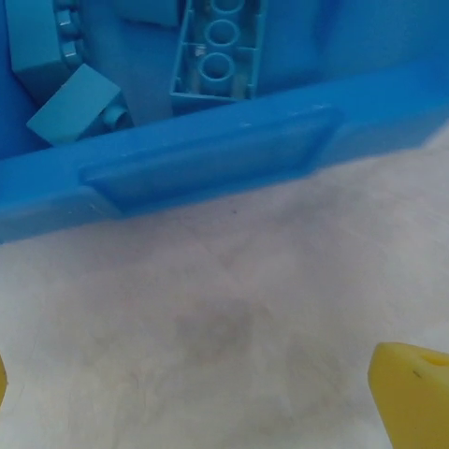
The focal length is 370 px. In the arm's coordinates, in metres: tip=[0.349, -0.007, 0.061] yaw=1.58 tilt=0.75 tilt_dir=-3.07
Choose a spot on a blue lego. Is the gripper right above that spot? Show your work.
Blue lego: at (87, 107)
Spot straight below the gripper: (193, 354)
Offset right in the image ≈ -0.034 m
Offset up in the image ≈ 0.084 m
Image right, in the arm's axes = (cos(yaw), sin(yaw)) = (cos(1.58), sin(1.58)) = (-0.009, 1.000)
Image up, in the arm's axes = (-sin(yaw), cos(yaw)) = (-1.000, -0.009)
Move = offset right × image right + offset up × image up = -0.034 × (-0.009, 1.000) + 0.084 × (-1.000, -0.009) = (-0.084, -0.035) m
New position = tip + move = (0.349, -0.007) + (-0.084, -0.035) = (0.265, -0.042) m
Distance to move = √((-0.084)² + (-0.035)²) = 0.091 m
Lined up (within 0.02 m)? 0.091 ≥ 0.02, so no
